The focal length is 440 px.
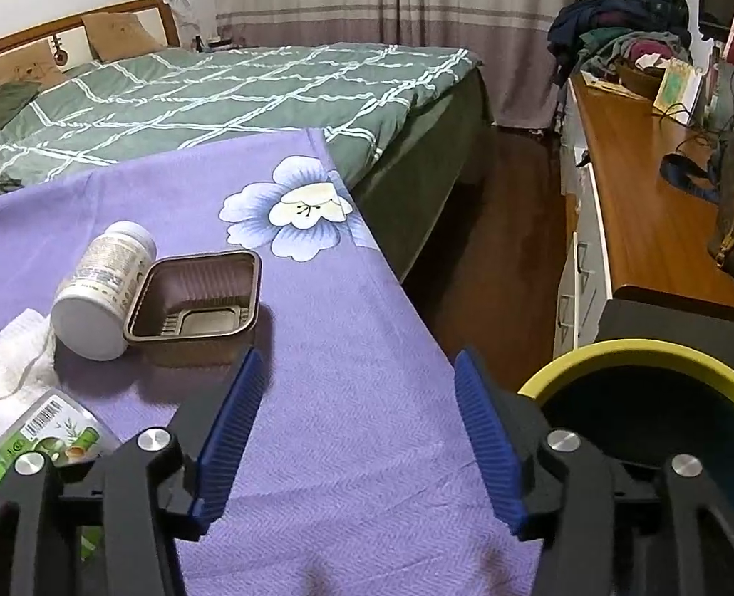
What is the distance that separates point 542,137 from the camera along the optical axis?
2522mm

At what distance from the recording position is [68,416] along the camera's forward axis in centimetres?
12.8

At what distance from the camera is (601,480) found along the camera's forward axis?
6.6 cm

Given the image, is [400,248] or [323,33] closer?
[400,248]

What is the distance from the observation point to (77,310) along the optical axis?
0.19m

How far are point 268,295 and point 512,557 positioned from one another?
0.621ft

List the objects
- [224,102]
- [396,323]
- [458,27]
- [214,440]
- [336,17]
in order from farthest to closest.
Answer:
[336,17], [458,27], [224,102], [396,323], [214,440]

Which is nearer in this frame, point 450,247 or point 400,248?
point 400,248

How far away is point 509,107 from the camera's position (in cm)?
248.8

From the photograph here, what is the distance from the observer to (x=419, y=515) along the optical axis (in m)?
0.15

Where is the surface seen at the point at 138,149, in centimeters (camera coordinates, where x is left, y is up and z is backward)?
(58.7, 36.6, -96.4)

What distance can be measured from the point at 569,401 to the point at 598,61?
1.86 metres

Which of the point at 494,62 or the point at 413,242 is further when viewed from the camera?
the point at 494,62

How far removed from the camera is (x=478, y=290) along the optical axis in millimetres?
1463

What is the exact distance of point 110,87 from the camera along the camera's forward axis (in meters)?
1.67

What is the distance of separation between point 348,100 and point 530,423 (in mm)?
1182

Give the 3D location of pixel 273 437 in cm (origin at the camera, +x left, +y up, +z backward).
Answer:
(4.0, -6.1, -18.1)

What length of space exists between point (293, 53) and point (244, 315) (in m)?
2.12

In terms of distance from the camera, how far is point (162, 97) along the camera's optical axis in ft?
4.77

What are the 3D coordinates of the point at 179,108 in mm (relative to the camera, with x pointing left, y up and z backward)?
(635, 627, -1281)

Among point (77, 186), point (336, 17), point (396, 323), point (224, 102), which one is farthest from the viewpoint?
point (336, 17)

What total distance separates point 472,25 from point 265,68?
1.44 m

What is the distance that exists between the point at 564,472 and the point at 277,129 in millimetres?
1031
